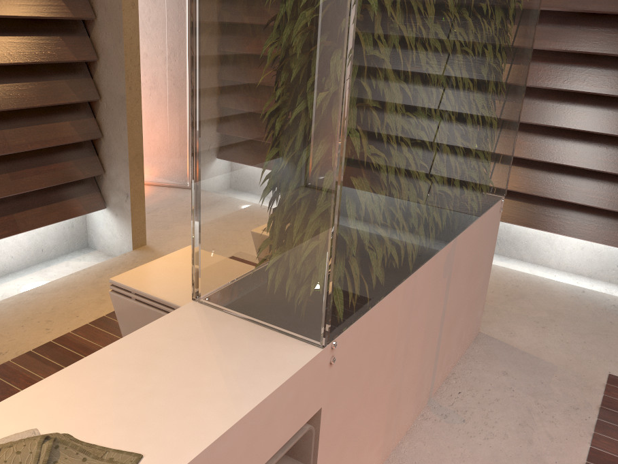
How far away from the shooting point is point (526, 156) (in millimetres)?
3256

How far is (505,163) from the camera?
2.26 meters

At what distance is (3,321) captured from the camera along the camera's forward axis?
2439 mm

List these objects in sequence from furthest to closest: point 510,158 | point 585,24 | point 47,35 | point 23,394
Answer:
point 585,24, point 47,35, point 510,158, point 23,394

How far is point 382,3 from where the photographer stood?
109 cm

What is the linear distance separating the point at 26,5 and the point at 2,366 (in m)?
1.51

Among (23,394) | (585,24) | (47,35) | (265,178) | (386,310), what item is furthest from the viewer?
(585,24)

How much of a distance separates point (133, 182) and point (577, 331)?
2.24m

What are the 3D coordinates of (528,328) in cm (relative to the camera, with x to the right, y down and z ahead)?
(97, 43, 265)

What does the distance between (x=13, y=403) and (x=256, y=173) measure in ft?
1.93

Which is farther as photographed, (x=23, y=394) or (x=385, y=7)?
(x=385, y=7)

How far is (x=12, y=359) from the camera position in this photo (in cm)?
219

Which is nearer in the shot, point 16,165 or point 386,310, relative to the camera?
point 386,310

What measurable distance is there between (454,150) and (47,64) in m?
2.06

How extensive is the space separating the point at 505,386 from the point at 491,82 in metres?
1.11

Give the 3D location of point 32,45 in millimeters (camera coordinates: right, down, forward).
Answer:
(-1219, -819, 2674)

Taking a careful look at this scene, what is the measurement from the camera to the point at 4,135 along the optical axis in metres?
2.66

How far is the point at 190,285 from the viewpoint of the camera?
1.77 m

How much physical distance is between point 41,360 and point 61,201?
105 cm

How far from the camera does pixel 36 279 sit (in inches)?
117

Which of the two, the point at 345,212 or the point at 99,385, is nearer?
the point at 99,385

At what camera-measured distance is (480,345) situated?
249 centimetres

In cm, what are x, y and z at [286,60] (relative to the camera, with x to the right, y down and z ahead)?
(-4, -31, 109)
